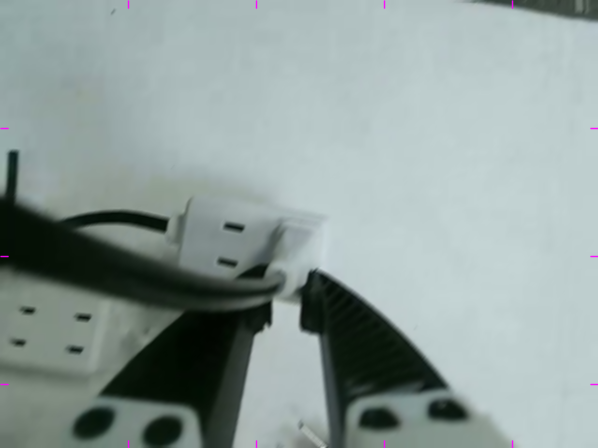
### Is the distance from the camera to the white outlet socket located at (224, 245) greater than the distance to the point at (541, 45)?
No.

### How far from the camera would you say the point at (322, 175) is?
21.0 centimeters.

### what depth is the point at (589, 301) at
19.7 centimeters.

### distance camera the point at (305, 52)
22.1 centimeters.

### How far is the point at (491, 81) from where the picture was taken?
22.1 centimeters.

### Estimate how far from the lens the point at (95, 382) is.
17.9 centimeters.

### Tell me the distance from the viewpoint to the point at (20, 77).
21.4 centimeters.

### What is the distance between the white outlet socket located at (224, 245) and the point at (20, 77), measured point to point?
15.0 centimeters.

